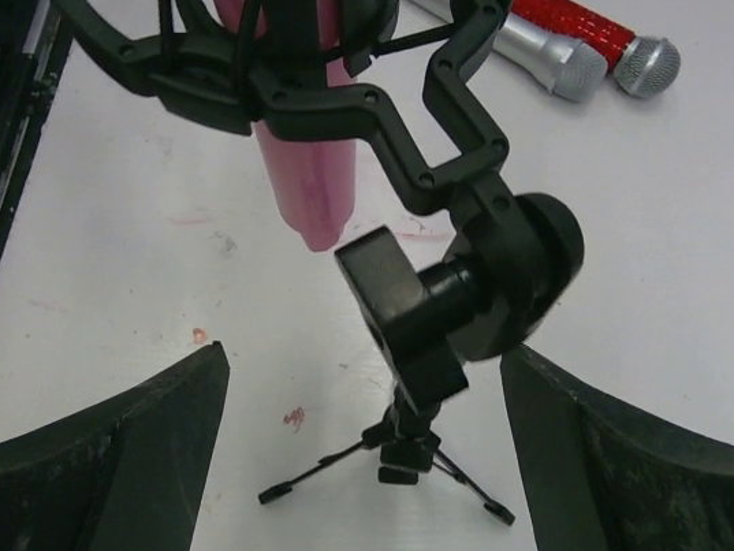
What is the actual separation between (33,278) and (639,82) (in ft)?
1.71

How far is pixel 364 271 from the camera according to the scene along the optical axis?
0.258 ft

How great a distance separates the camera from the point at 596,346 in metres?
0.40

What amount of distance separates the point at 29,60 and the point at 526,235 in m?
0.55

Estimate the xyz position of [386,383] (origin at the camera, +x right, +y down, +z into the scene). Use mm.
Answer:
(14, 78, 385)

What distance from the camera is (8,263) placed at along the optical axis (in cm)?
41.2

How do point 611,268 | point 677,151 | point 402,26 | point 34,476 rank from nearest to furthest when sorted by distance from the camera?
1. point 34,476
2. point 611,268
3. point 677,151
4. point 402,26

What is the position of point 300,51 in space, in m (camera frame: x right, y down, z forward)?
(-0.013, -0.045, 0.109)

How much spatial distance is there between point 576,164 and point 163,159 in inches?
13.79

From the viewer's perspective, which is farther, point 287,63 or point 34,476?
point 287,63

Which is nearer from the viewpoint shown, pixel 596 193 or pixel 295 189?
pixel 295 189

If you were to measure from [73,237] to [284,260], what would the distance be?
0.542 feet

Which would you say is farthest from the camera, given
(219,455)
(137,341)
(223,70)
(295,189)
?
(137,341)

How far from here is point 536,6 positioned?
476 millimetres

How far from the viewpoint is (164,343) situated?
0.39 meters

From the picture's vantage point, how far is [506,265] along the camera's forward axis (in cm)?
7.8

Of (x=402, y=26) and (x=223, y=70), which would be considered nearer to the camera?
(x=223, y=70)

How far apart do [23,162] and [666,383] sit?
539mm

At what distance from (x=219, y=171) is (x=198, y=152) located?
1.03 inches

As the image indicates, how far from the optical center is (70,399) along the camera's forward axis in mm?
374

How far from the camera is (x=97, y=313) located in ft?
1.31

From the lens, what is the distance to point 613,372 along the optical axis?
0.39 meters

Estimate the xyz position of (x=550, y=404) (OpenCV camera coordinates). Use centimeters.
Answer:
(3.7, 2.6, 10.7)
